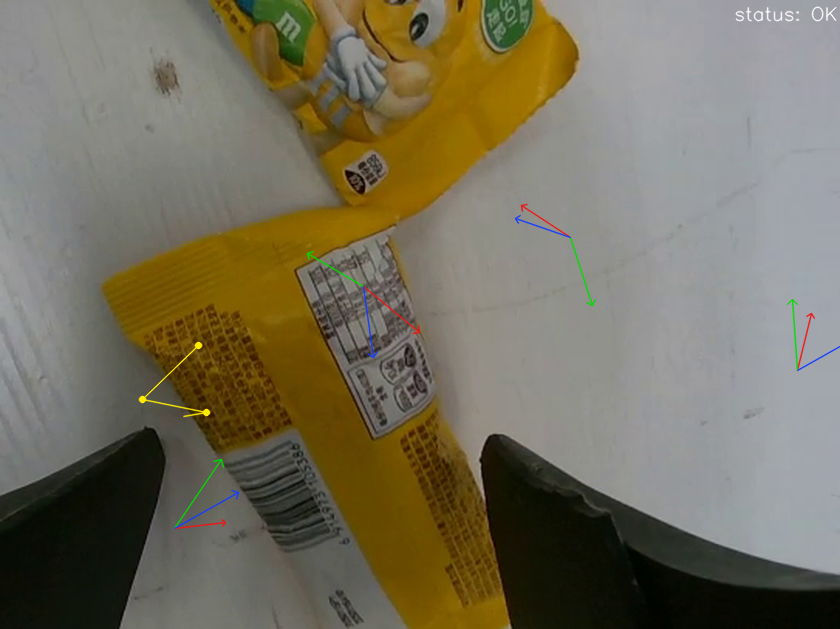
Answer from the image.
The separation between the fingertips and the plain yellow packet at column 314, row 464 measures 1.3 centimetres.
